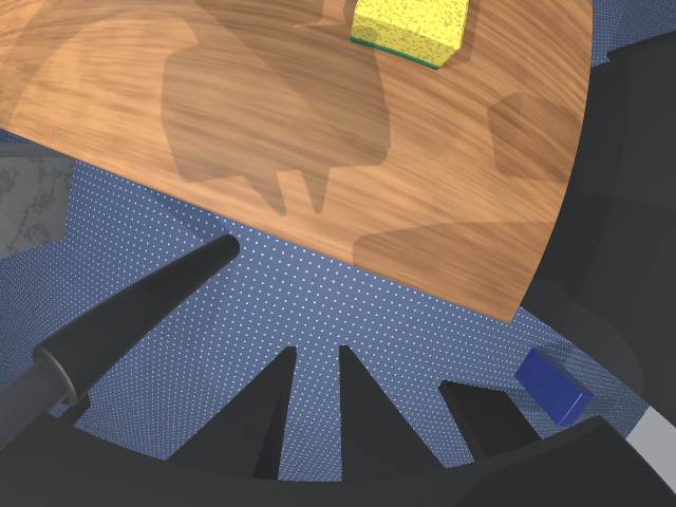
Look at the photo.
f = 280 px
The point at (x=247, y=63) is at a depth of 6.2 inches.
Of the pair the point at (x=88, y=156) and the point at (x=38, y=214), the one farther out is the point at (x=38, y=214).
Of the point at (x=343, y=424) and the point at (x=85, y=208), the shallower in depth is the point at (x=343, y=424).
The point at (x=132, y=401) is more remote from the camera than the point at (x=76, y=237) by 8.3 inches.
